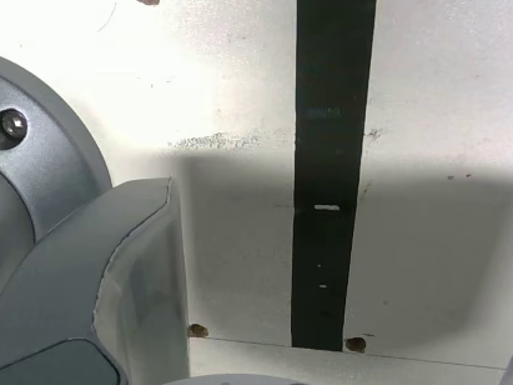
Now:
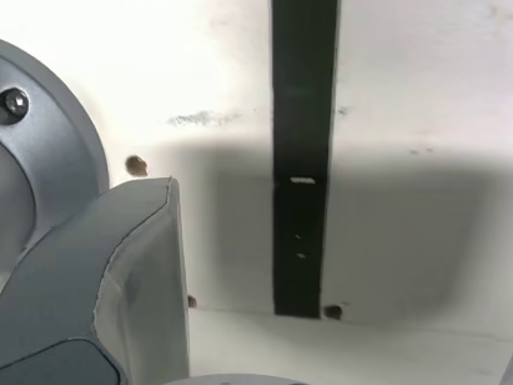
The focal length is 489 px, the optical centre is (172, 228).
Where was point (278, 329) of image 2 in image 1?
[295, 362]
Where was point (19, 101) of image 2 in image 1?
[17, 123]
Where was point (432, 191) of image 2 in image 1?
[469, 219]
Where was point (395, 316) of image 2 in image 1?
[422, 350]
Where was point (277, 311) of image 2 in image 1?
[294, 344]
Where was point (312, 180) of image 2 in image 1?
[337, 207]
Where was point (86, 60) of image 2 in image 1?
[90, 78]
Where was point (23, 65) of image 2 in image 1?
[20, 83]
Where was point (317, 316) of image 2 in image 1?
[339, 349]
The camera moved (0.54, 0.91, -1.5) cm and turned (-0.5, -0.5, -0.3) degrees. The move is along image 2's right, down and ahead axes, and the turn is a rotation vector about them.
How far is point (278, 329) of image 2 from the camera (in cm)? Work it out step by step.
Same point in image 1: (295, 362)
Lens distortion: small
Without the rotation = (295, 362) rotated by (0.5, 0.5, 0.3) degrees = (299, 358)
Disparity in y = 358 - 329 = 29 px
Pixels from centre = 358 - 228 = 130 px
Depth = (focal length * move down - pixels from centre * move ahead) / disparity = (489 * 0.91 - 130 * (-1.5)) / 29 = (444.99 - (-195)) / 29 = 639.99 / 29 = 22.1 cm
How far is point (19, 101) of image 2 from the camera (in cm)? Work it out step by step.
Same point in image 1: (17, 123)
Lens distortion: small
Without the rotation = (17, 123) rotated by (0.5, 0.5, 0.3) degrees = (22, 118)
Disparity in y = 118 - 101 = 17 px
Pixels from centre = 118 - 228 = -110 px
Depth = (focal length * move down - pixels from centre * move ahead) / disparity = (489 * 0.91 - (-110) * (-1.5)) / 17 = (444.99 - 165) / 17 = 279.99 / 17 = 16.5 cm
